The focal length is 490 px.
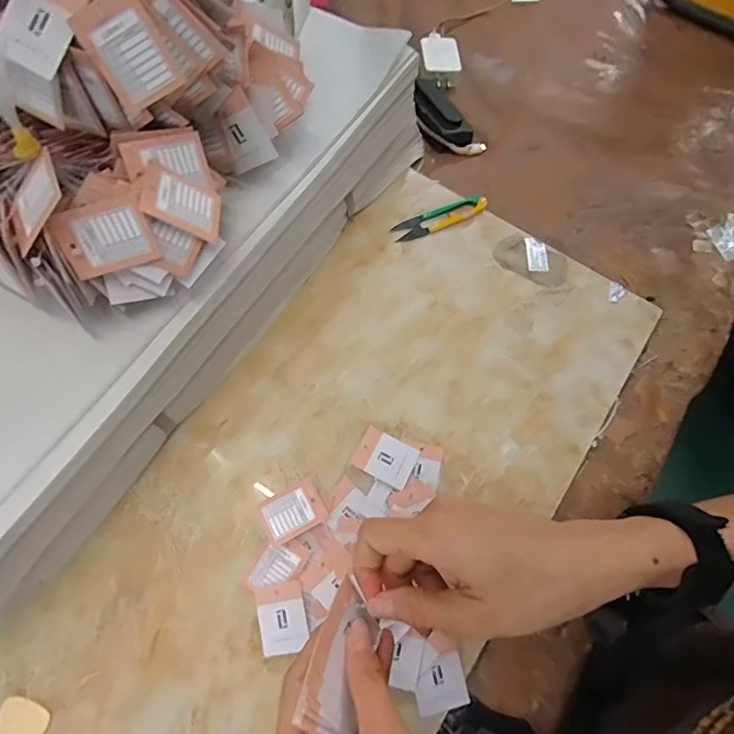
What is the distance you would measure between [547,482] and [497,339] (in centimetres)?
13.7

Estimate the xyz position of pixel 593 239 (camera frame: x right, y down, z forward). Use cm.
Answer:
(24.0, -13.5, 51.8)

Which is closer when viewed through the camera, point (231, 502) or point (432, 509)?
point (432, 509)

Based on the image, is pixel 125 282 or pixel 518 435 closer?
pixel 125 282

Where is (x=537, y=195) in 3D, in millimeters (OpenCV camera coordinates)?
(187, -189, 538)

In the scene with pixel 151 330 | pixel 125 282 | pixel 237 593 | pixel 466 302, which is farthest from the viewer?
pixel 466 302

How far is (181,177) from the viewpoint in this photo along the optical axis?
31.4 cm

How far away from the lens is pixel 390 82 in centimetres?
41.7

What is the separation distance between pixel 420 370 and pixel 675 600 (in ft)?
0.829

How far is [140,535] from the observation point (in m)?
0.395

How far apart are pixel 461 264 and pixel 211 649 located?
399 mm

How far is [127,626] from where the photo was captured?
37.3 cm

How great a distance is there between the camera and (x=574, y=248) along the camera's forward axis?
516 mm

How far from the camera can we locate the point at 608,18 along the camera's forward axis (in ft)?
2.219

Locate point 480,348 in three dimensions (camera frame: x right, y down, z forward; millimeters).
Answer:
(107, -17, 463)

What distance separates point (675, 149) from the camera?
22.76 inches

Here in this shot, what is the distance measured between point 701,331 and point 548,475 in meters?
0.220

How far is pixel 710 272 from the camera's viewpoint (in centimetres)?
50.8

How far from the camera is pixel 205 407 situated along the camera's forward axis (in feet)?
1.420

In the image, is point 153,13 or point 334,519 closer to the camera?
point 153,13

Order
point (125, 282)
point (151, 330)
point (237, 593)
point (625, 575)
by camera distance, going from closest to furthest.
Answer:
point (625, 575), point (125, 282), point (151, 330), point (237, 593)

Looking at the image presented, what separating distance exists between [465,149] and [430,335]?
0.783ft

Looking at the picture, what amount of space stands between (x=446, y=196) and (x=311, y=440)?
297mm
